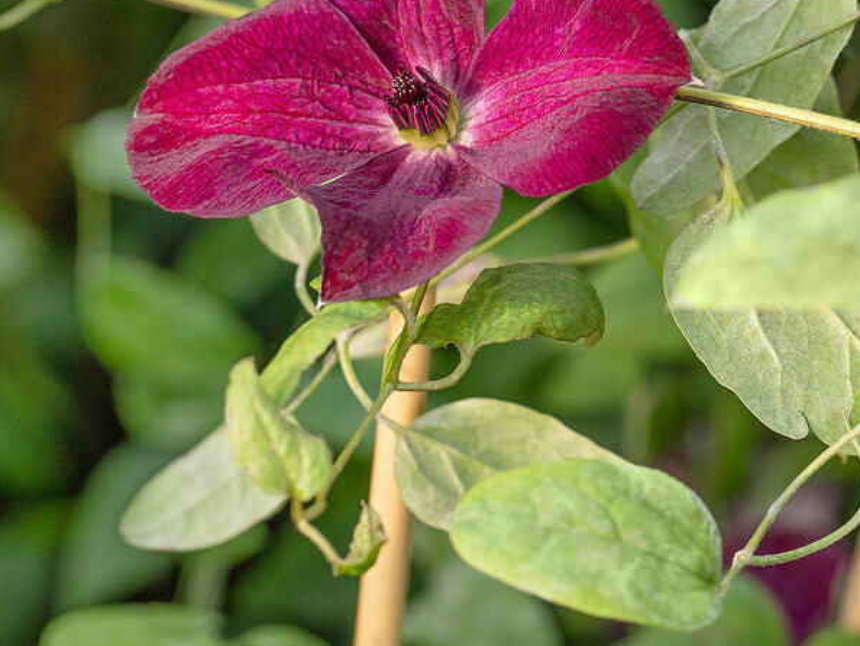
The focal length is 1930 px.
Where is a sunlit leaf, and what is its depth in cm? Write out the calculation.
Location: (595, 540)
Endpoints: (456, 509), (720, 567)
Size in pixels = √((720 - 456)² + (567 - 509)²) = 270 px
Physical size ≈ 4.3 cm
Distance from the camera = focal length · physical size / size in pixels = 1930 · 4.3 / 270 = 30.7 cm
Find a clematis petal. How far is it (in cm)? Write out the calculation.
Location: (261, 109)
Endpoints: (133, 170), (377, 58)
Size in pixels = √((377 - 133)² + (170 - 58)²) = 268 px
Physical size ≈ 4.8 cm
Distance from the camera = focal length · physical size / size in pixels = 1930 · 4.8 / 268 = 34.6 cm
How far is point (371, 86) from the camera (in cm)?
36.1
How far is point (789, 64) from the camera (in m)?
0.350
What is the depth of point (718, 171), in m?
0.349
